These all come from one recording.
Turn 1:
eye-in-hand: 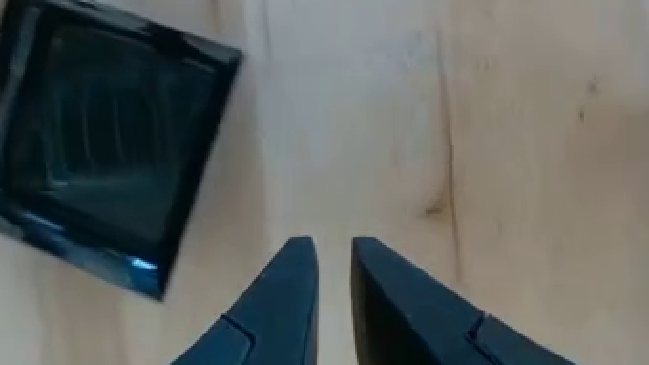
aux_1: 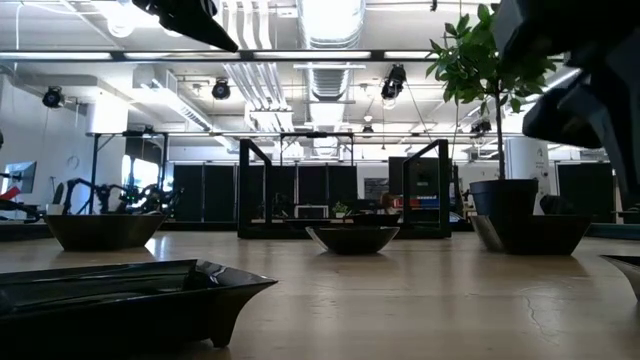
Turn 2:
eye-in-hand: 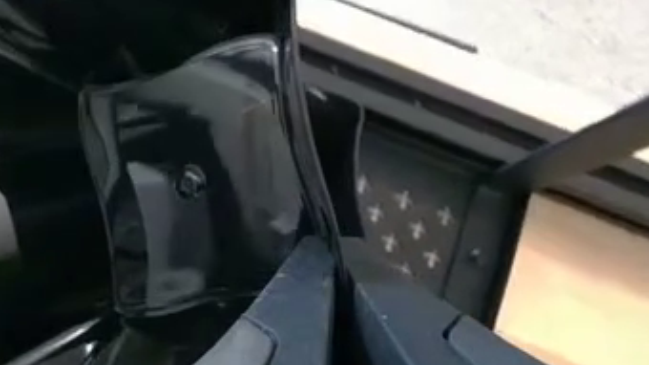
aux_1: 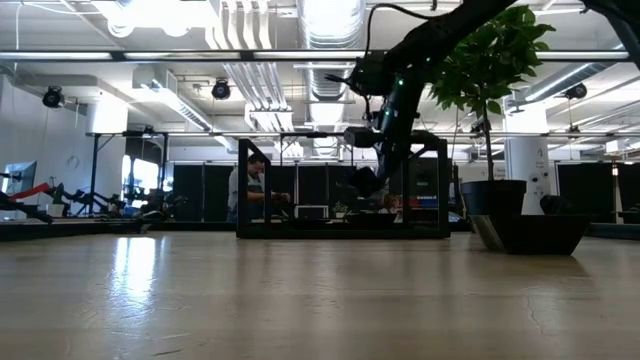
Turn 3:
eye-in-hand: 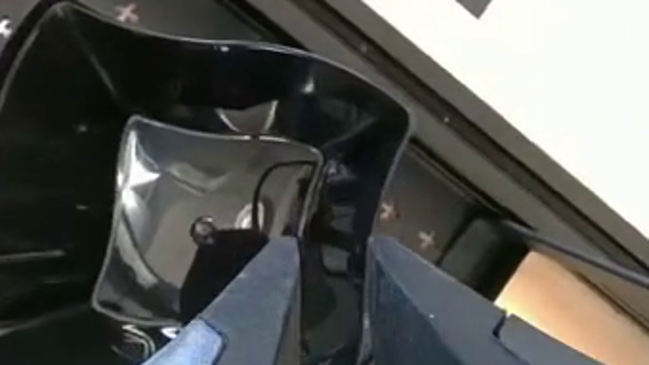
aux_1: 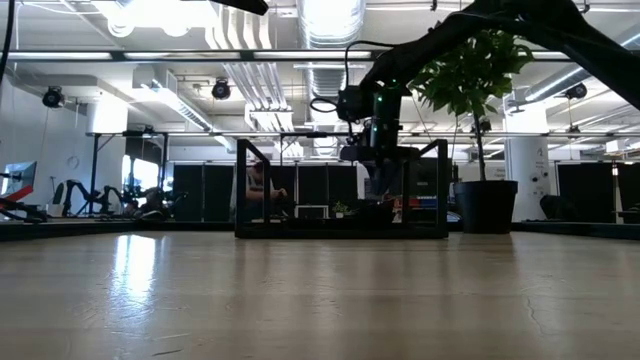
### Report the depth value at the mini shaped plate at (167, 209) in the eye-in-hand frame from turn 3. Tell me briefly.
Estimated at 16.8 cm.

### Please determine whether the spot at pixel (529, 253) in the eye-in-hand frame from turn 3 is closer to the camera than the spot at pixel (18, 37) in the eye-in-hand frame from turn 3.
no

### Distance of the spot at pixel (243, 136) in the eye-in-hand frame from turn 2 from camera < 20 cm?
yes

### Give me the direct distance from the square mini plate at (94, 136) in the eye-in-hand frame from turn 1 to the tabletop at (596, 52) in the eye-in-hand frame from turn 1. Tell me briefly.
Roughly 12.2 cm.

